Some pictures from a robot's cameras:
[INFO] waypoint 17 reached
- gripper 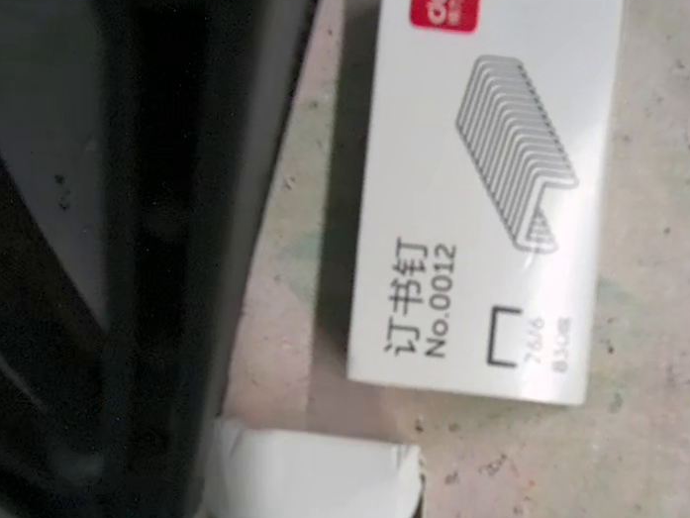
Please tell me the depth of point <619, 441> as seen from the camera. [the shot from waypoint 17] Roughly 3.6 in from the viewpoint.
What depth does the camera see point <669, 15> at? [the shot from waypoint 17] Roughly 4.0 in.
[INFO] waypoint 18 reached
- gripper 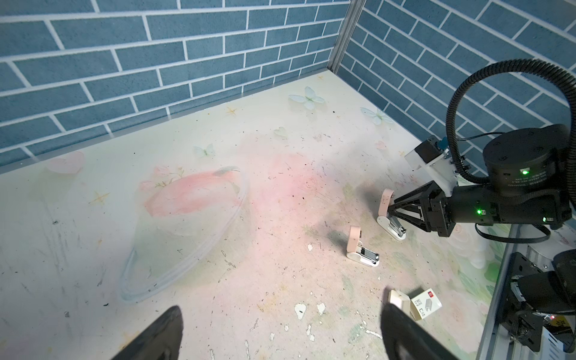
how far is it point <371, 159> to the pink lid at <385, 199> They're about 6.3 in apart.
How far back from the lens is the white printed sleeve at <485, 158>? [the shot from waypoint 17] It's roughly 3.3 in from the lens.
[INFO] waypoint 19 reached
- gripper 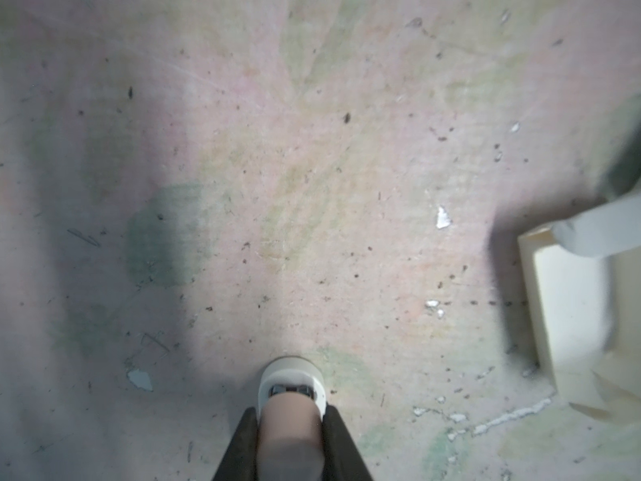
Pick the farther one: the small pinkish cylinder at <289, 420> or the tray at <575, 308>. the tray
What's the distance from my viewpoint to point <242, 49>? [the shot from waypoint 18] That's 19.7 in.
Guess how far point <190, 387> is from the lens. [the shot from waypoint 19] 4.3 in or so.
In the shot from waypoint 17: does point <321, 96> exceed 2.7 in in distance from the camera Yep
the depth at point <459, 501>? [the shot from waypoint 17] 3.6 in, roughly.
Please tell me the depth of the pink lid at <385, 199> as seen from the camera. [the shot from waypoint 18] The pink lid at <385, 199> sits about 16.3 in away.
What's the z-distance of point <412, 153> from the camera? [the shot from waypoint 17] Approximately 3.4 in.
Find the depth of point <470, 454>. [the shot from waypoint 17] Roughly 3.6 in from the viewpoint.
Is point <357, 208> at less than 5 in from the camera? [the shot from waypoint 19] Yep
